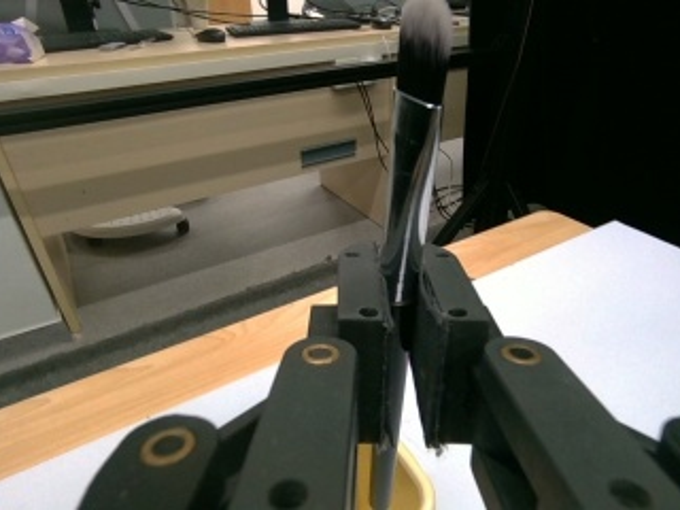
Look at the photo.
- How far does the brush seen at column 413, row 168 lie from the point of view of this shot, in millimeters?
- Roughly 86 mm.
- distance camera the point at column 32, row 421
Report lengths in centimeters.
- Roughly 38.3 cm.
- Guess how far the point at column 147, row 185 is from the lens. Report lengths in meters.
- Roughly 1.338 m.
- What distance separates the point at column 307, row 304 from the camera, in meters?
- Roughly 0.504 m.
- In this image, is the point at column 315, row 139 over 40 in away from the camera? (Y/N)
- Y.
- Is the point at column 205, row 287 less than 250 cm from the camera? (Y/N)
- Y.
